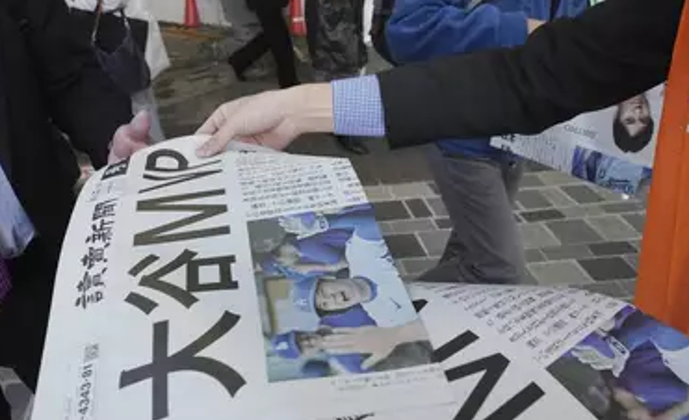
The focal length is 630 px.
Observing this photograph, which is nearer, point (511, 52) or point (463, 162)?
point (511, 52)

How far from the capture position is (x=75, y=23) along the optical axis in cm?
136

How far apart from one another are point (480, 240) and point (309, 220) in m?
1.30

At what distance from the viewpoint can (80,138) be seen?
52.8 inches

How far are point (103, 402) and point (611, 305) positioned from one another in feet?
1.70

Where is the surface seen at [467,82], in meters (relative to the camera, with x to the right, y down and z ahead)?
(0.19, -0.20, 0.98)

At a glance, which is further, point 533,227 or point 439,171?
point 533,227

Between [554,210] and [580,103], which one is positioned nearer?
[580,103]

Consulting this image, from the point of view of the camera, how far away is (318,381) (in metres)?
0.60

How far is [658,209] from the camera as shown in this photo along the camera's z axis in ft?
2.87

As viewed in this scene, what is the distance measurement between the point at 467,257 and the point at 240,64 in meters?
4.28

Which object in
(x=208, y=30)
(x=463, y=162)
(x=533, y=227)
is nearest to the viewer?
(x=463, y=162)

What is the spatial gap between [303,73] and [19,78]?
5.00m

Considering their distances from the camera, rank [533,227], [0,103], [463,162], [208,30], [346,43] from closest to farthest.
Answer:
[0,103] < [463,162] < [533,227] < [346,43] < [208,30]

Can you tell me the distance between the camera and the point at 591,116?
68.1 inches

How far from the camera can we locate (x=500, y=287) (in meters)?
0.78

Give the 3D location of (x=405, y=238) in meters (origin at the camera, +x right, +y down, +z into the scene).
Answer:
(0.29, 0.13, 3.11)

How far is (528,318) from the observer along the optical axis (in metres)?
0.69

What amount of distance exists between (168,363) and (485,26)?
1276 millimetres

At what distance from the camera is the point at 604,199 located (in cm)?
353

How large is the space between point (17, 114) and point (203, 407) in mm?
874

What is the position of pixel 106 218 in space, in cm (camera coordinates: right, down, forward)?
(-32, 1, 82)

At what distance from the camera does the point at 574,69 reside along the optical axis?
3.13 ft
